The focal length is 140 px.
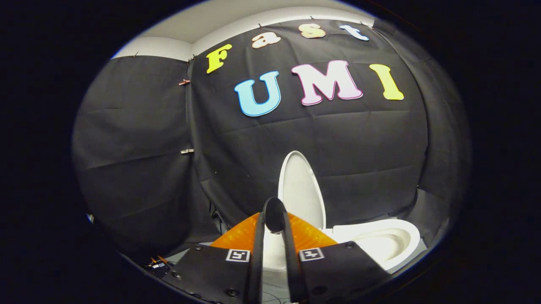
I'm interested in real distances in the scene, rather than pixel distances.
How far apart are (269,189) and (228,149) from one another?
0.39 metres

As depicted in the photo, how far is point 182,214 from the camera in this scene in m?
0.82

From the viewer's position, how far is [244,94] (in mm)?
756

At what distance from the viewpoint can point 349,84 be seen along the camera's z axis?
55.4 centimetres

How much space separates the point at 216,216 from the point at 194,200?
0.840 ft

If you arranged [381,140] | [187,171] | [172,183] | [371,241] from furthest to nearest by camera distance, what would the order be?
[187,171], [172,183], [381,140], [371,241]

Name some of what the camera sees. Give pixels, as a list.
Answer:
- toilet lid [301, 188]
- toilet bowl [380, 242]

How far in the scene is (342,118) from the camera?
1.978 feet

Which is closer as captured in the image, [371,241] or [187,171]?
[371,241]

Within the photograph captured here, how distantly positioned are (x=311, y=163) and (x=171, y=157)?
0.95m

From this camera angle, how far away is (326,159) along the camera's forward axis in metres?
0.67

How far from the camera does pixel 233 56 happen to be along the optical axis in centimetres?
74.9

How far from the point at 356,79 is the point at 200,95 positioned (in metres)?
1.08

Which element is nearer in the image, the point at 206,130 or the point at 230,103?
the point at 230,103

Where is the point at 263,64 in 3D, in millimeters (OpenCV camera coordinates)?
(-69, -674, 688)

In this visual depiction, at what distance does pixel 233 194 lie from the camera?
36.47 inches

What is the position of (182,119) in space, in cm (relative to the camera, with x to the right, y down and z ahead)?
(-74.8, -36.0, 91.5)

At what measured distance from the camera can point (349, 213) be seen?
683mm
